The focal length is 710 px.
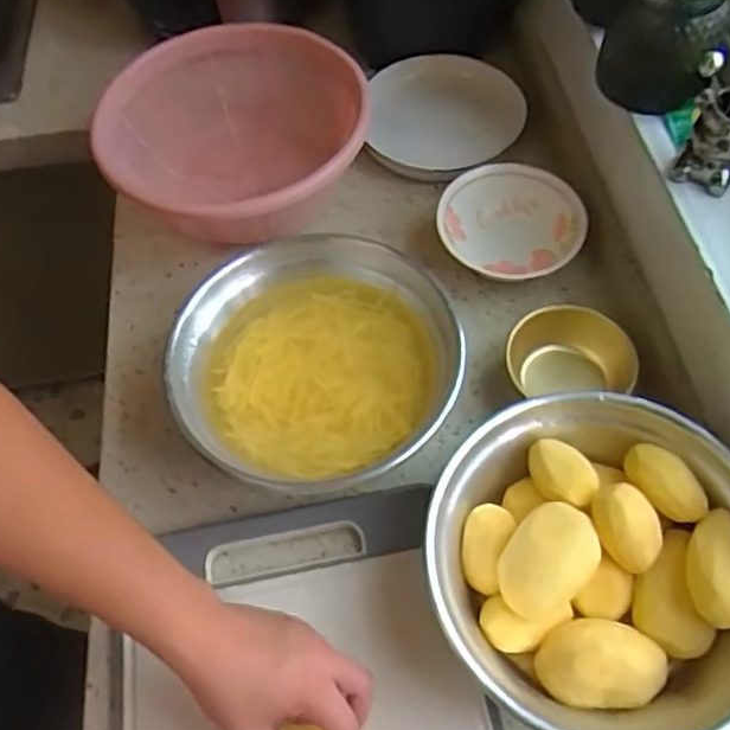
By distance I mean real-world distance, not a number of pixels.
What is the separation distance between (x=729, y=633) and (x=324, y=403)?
1.186 ft

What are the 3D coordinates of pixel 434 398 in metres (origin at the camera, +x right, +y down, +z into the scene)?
(0.062, 0.030, 0.629)

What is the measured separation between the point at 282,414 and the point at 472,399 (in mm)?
181

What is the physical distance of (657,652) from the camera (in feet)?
1.658

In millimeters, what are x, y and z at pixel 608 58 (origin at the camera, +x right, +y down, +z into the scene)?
(228, -287, 651)

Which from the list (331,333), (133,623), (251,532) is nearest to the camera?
(133,623)

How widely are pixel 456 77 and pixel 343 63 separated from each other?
17.4 centimetres

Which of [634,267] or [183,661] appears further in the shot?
[634,267]

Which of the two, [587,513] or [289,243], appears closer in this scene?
[587,513]

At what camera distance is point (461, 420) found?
0.665 metres

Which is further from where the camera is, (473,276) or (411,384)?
(473,276)

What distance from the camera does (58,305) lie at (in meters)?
1.177

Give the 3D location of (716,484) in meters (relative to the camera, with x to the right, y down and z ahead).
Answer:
(0.268, 0.091, 0.535)

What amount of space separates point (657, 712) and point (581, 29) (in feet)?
2.149

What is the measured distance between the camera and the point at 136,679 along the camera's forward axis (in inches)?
21.83

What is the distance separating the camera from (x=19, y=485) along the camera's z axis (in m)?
0.395

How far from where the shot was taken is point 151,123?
0.812 metres

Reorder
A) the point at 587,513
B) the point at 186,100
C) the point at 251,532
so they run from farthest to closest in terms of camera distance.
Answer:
1. the point at 186,100
2. the point at 251,532
3. the point at 587,513

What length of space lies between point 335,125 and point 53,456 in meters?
0.521

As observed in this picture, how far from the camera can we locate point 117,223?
0.815 m

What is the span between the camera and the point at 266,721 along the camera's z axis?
459mm

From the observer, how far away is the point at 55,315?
1.182 m

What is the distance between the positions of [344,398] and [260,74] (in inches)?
17.12
